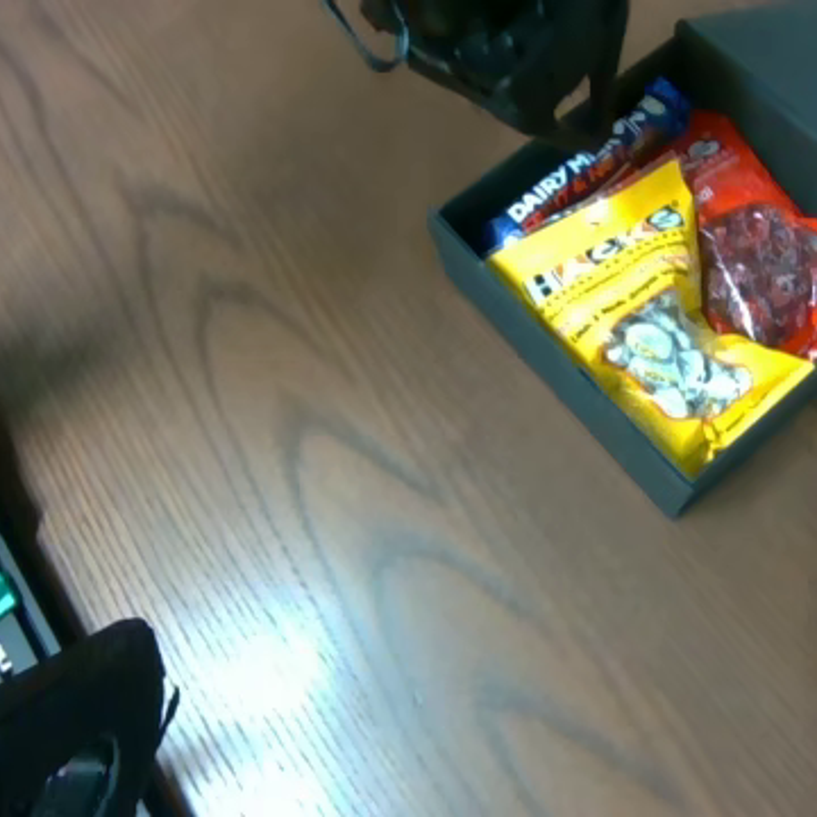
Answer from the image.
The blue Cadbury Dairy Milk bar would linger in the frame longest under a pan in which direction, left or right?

right

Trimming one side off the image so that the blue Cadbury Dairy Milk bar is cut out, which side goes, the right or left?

right

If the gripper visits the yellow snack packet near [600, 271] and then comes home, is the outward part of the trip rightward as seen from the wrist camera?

yes

